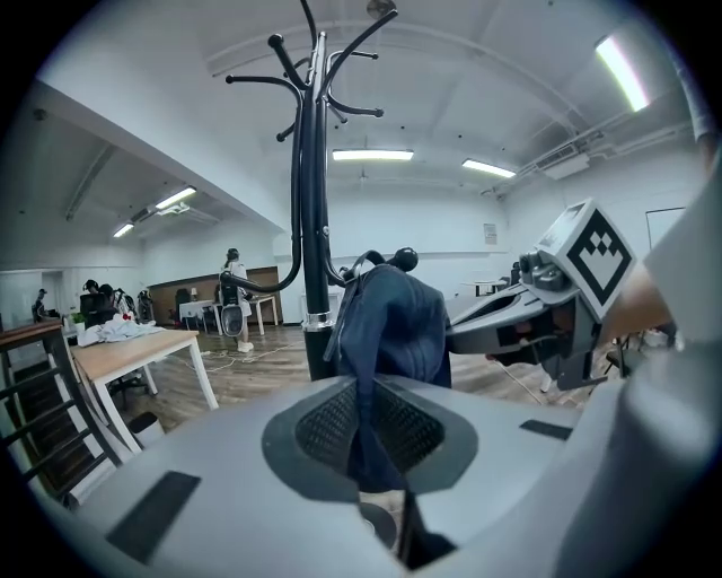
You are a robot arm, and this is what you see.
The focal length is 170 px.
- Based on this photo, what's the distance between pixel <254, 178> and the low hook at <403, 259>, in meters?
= 3.02
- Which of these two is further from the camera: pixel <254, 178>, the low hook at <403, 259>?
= pixel <254, 178>
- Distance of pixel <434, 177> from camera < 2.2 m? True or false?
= False
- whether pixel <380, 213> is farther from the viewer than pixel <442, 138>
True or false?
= True
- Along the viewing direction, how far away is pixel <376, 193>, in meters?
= 3.39
